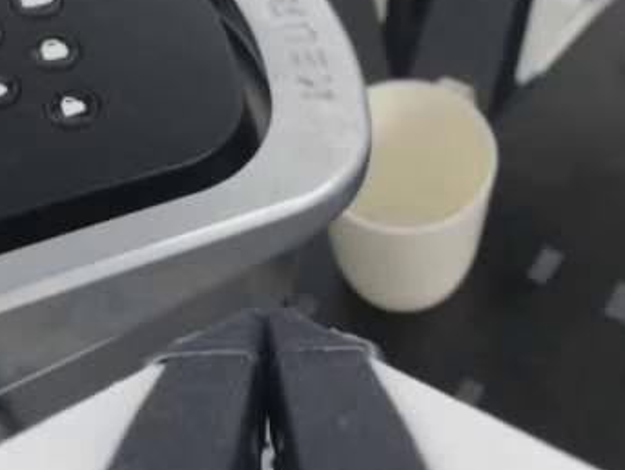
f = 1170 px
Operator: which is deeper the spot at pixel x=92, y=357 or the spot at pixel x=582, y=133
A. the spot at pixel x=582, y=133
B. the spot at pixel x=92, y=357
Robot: A. the spot at pixel x=582, y=133
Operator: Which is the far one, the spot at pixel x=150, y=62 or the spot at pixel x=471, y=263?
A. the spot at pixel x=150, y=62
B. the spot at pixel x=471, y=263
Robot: B. the spot at pixel x=471, y=263
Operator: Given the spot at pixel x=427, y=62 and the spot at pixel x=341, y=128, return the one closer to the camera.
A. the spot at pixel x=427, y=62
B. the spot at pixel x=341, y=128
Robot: B. the spot at pixel x=341, y=128
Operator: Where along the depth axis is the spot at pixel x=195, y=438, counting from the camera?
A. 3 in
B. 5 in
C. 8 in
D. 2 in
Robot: A. 3 in
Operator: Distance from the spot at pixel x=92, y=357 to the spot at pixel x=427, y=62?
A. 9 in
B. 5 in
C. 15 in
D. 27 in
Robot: C. 15 in
